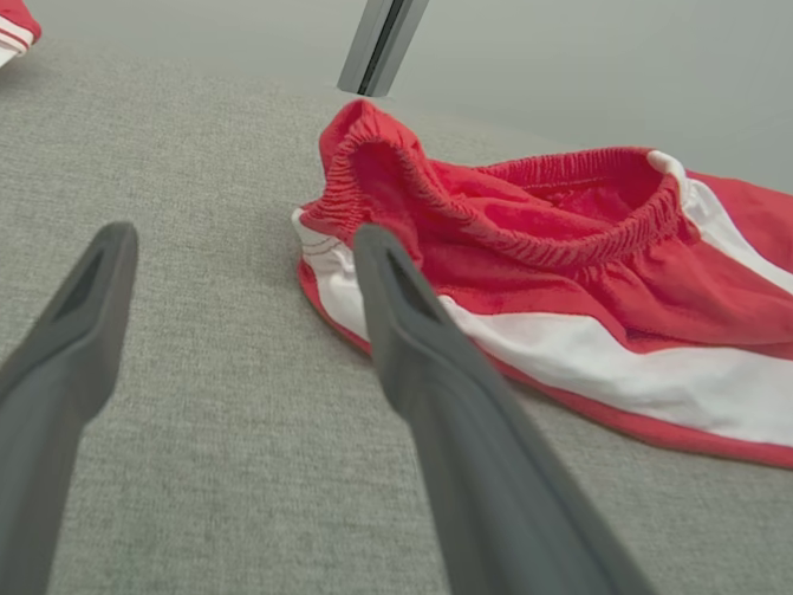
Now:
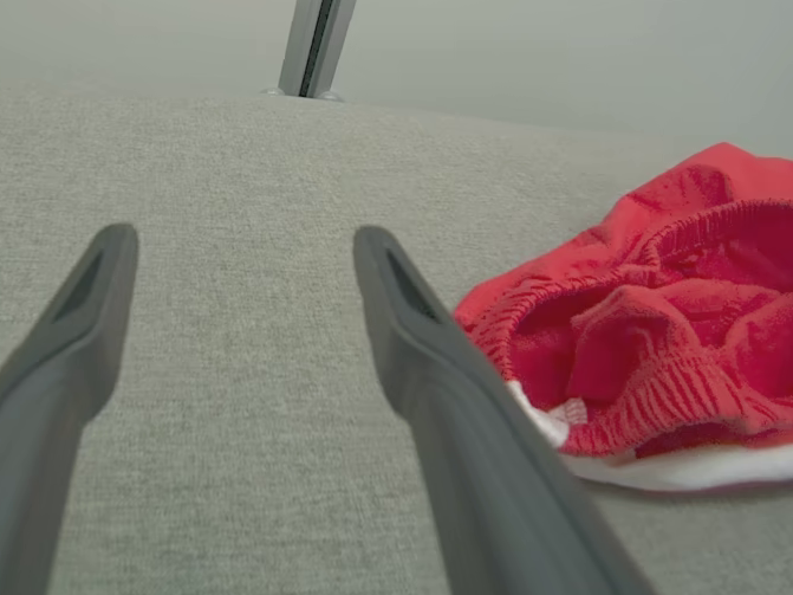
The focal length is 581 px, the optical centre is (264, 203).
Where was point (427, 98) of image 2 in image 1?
[481, 112]
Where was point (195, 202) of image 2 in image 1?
[272, 178]
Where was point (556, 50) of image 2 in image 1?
[617, 78]
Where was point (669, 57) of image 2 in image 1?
[731, 98]
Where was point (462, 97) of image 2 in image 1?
[517, 115]
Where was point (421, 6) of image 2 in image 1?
[487, 20]
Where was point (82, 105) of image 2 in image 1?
[168, 79]
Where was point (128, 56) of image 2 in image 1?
[196, 39]
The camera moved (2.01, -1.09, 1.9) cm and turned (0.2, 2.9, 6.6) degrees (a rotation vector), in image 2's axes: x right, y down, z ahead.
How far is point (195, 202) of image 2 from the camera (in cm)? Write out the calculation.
Same point in image 1: (272, 178)
Lens distortion: small
Without the rotation = (272, 178) rotated by (-0.2, -2.9, -6.6) degrees = (240, 181)
Shift in x = 240 − 195 = 45 px
Pixels from centre = 240 − 264 = -24 px
Depth = (focal length × move right − pixels from centre × move ahead) / shift = (581 × 2.01 − (-24) × 1.9) / 45 = (1167.81 − (-45.6)) / 45 = 1213.41 / 45 = 27.0 cm
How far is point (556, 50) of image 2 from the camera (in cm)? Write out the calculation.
Same point in image 1: (617, 78)
Lens distortion: small
Without the rotation = (617, 78) rotated by (-0.2, -2.9, -6.6) degrees = (562, 47)
Shift in x = 562 − 556 = 6 px, too small to triangulate
Depth ≈ 75.4 cm
